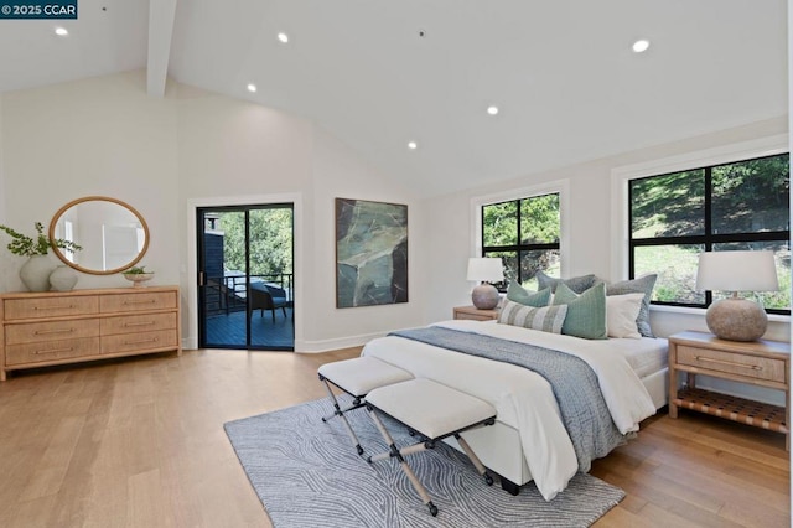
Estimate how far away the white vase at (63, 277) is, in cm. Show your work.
Edges: (48, 278), (78, 278)
Actual size ≈ 33.7 cm
Size in the image = 78 − 48 = 30 px
Focal length ≈ 380 px
Distance = focal length × actual size ÷ size in the image = 380 × 33.7 ÷ 30 = 426.9 cm
